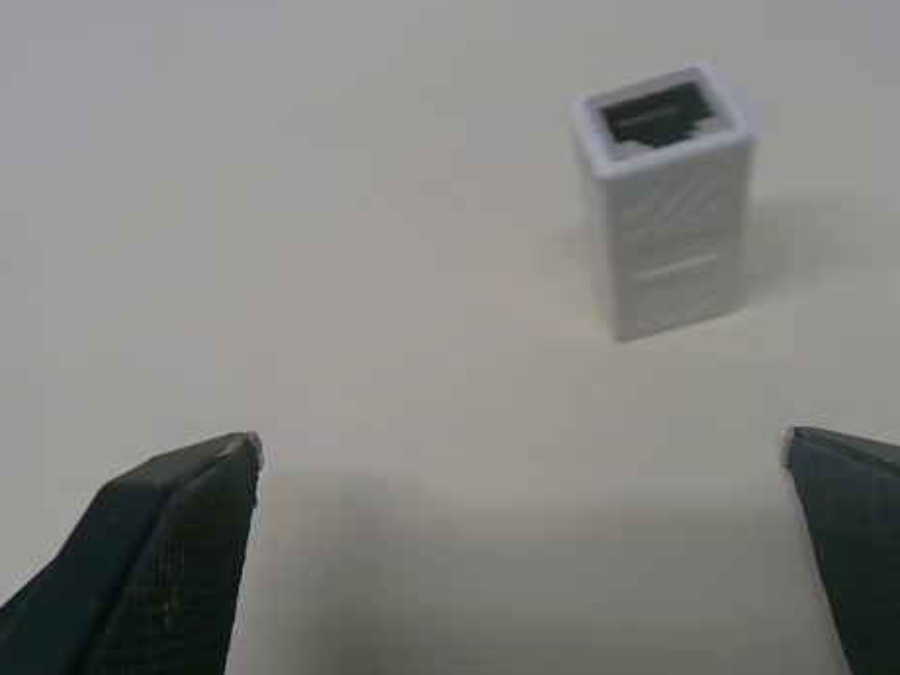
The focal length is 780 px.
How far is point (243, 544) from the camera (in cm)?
9.2
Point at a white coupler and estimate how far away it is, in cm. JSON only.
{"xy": [662, 200], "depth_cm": 9.5}
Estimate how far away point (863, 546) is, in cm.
8.0
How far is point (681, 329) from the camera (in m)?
0.12
